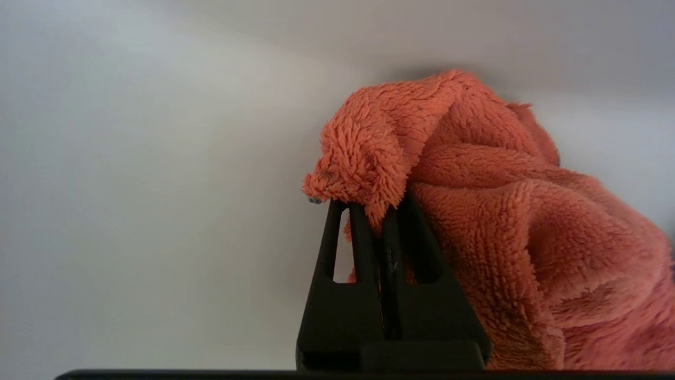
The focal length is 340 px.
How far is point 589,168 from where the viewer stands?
0.14 meters

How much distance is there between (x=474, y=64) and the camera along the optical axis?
0.14 m

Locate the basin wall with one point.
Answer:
[132, 185]

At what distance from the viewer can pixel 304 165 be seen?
5.75 inches

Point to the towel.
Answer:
[501,211]

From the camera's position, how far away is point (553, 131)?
0.461 feet
